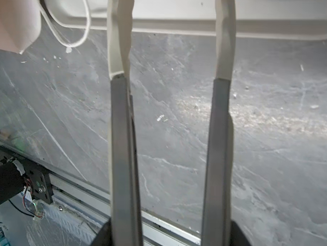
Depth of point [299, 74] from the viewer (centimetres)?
15.9 cm

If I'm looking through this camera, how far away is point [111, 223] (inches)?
3.3 in

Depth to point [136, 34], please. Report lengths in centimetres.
22.5 cm

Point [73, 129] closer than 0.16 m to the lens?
nope

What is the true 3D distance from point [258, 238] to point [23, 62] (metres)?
0.386 m

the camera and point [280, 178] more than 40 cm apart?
nope

